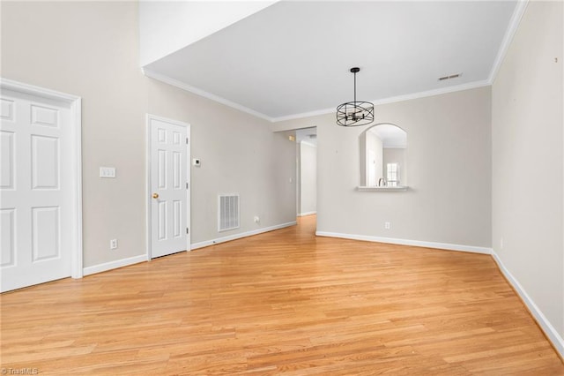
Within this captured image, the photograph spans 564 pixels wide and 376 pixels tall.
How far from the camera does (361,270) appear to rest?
3.17 metres

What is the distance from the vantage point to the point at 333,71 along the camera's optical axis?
3.56 metres

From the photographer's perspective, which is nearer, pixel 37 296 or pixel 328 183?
pixel 37 296

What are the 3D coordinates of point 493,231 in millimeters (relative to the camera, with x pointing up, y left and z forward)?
(-655, -3171, 3805)

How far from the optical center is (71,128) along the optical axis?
2881 mm

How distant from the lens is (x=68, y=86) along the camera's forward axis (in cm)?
281

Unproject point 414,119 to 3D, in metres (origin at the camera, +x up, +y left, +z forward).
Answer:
(1.21, -2.36, 4.50)

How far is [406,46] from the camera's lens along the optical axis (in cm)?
293

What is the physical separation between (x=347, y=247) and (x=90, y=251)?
3674 millimetres

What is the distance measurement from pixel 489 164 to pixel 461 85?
133 centimetres

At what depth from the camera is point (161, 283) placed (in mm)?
2740

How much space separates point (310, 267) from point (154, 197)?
2415mm

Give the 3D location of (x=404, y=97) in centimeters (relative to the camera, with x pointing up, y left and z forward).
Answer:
(162, -221, 454)

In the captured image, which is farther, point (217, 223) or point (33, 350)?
point (217, 223)

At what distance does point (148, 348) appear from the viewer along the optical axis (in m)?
1.63

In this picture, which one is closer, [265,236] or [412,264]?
[412,264]

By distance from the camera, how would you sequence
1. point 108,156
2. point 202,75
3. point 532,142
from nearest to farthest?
1. point 532,142
2. point 108,156
3. point 202,75

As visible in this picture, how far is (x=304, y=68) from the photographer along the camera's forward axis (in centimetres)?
348

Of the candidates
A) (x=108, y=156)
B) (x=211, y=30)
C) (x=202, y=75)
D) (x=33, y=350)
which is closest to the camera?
(x=33, y=350)

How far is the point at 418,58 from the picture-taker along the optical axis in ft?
10.6

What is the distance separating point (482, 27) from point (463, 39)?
0.21 m

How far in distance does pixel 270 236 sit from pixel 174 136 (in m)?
2.73

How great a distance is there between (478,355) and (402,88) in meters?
3.86
